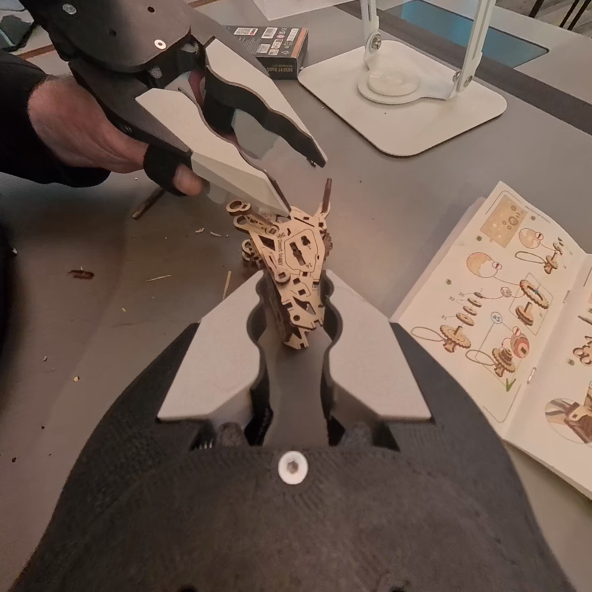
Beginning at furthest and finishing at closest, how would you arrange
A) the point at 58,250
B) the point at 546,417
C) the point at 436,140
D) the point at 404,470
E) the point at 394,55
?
the point at 394,55
the point at 436,140
the point at 58,250
the point at 546,417
the point at 404,470

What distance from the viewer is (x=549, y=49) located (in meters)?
0.330

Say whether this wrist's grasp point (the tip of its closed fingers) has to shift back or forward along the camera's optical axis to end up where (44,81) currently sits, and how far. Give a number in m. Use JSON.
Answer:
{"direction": "forward", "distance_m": 0.032}

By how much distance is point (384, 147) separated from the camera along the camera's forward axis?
0.866 feet

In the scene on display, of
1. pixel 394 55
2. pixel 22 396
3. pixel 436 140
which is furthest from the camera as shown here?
pixel 394 55

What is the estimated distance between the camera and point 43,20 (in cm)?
13.4

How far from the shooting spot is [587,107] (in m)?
0.272

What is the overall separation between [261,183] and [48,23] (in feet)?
0.437

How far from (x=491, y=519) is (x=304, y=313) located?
0.103 meters

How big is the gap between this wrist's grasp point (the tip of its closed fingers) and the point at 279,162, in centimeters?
17.8

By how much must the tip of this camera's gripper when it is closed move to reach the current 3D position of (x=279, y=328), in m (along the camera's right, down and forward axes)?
(-0.013, 0.038, 0.025)

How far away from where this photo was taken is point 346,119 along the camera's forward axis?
290 millimetres

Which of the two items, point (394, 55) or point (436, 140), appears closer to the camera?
point (436, 140)

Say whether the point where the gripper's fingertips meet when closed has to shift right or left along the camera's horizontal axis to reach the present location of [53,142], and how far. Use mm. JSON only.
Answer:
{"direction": "left", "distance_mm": 196}

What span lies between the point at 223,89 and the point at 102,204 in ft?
0.614

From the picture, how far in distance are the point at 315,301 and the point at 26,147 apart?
27.5cm

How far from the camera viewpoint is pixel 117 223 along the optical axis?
0.247 meters

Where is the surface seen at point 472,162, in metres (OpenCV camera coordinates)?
(0.177, -0.133, 0.249)

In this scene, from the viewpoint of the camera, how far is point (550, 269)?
0.179m

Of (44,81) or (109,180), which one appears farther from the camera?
(109,180)

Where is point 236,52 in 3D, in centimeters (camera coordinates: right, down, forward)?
(-3.9, -16.1, 16.4)

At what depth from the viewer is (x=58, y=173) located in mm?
227

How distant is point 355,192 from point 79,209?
11.23 inches

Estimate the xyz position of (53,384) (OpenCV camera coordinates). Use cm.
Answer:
(-17.6, 6.4, 18.0)

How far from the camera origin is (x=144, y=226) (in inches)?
9.57

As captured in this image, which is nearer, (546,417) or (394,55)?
(546,417)

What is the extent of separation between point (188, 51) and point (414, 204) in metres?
0.204
